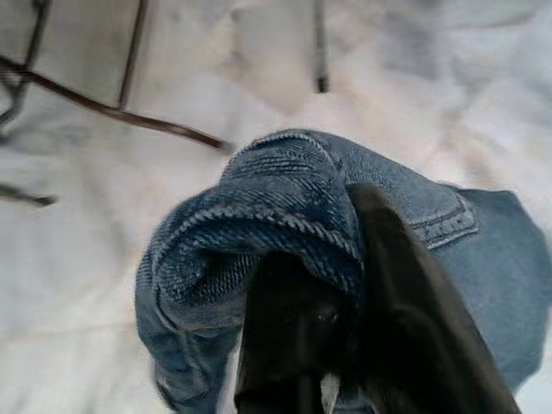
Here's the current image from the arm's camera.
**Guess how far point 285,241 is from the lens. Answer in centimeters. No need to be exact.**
6 centimeters

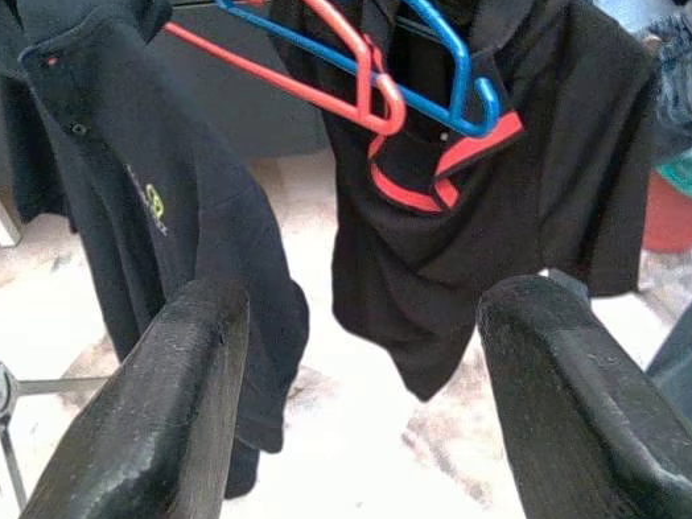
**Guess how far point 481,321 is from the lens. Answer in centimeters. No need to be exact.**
10 centimeters

